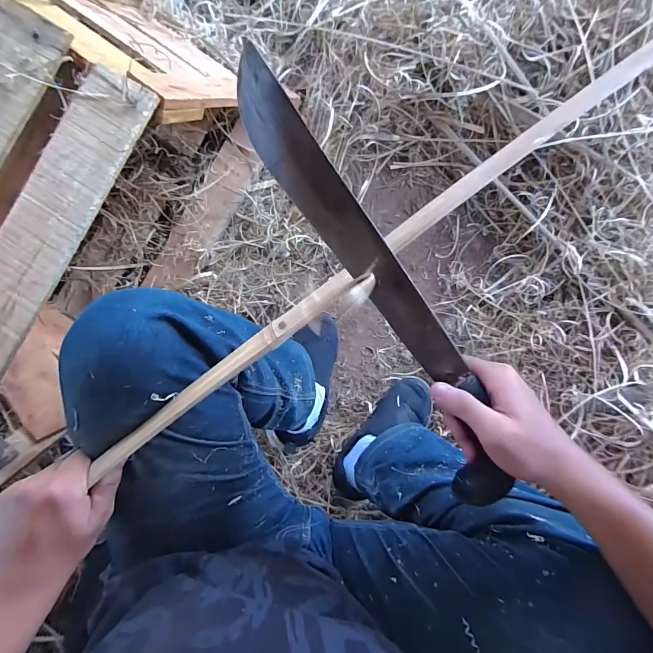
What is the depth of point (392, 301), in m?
0.262
